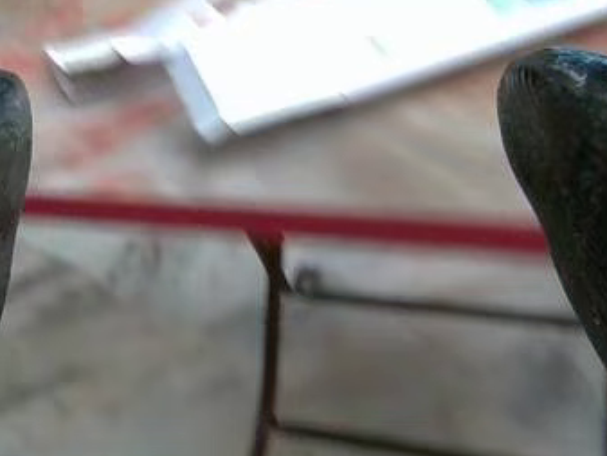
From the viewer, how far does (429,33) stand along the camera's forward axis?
0.37m

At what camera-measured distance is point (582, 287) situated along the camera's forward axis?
0.296 ft

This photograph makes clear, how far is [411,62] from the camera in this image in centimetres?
35.9

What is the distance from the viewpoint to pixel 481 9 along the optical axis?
382 mm

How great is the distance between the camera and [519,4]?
38.0 centimetres

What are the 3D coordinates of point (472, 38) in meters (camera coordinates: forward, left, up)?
(0.370, -0.082, 0.094)

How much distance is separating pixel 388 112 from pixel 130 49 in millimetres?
158

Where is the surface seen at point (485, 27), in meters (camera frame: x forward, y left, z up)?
(0.373, -0.089, 0.100)

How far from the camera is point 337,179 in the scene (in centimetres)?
31.8

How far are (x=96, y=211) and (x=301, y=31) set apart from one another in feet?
0.47

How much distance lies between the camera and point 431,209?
11.53 inches

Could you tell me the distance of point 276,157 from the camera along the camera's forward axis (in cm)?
34.0

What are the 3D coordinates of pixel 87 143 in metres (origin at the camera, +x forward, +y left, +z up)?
(0.378, 0.116, 0.045)

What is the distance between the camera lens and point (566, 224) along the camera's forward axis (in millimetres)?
91
